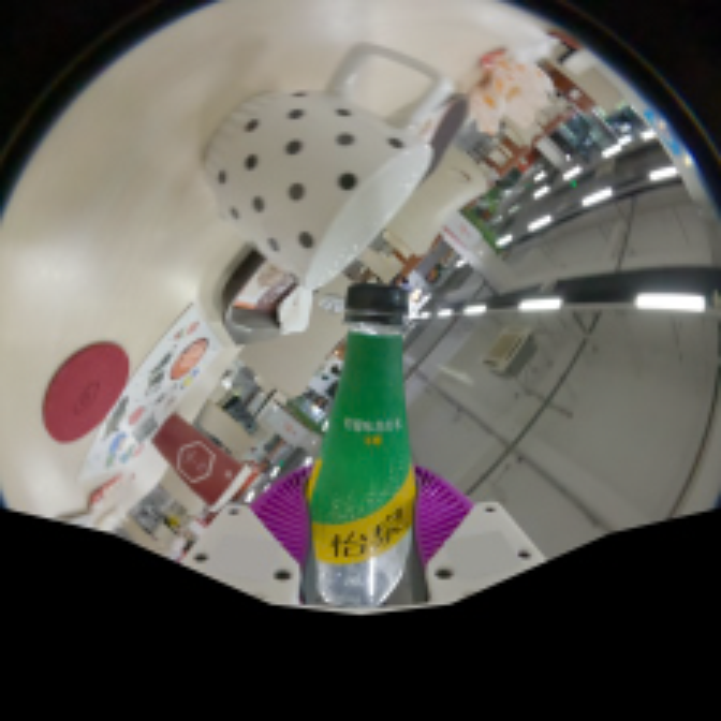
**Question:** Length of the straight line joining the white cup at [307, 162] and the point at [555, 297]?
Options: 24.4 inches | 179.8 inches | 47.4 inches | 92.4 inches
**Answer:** 179.8 inches

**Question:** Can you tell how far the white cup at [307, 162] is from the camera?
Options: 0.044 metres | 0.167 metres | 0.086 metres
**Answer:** 0.086 metres

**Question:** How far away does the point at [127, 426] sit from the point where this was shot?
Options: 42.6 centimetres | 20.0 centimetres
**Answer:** 20.0 centimetres

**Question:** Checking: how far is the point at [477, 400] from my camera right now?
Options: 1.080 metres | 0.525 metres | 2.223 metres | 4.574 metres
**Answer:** 4.574 metres

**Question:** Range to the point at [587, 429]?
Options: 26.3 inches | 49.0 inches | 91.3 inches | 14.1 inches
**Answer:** 91.3 inches

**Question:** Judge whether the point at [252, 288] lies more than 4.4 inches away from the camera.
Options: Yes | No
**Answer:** Yes

